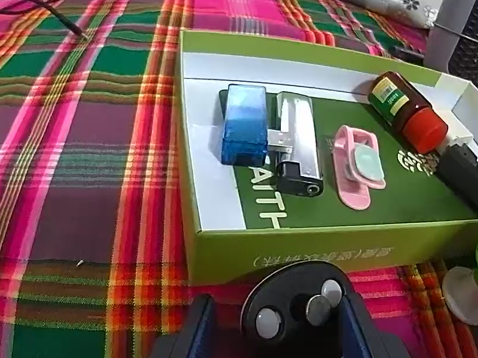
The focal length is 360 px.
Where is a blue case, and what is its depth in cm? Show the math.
Location: (242, 126)
Endpoints: (223, 124), (268, 127)
Apparent span = √((268 − 223)² + (127 − 124)²) = 45 px
True span ≈ 2.2 cm
Distance = focal length × true span / apparent span = 360 × 2.2 / 45 = 17.6 cm
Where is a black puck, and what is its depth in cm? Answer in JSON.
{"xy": [293, 333], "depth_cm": 11.1}
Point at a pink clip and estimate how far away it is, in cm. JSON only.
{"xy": [358, 167], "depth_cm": 16.5}
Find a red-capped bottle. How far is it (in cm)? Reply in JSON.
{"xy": [405, 105], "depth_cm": 21.5}
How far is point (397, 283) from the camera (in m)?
0.16
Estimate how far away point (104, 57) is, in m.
0.21
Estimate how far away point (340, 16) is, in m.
0.39
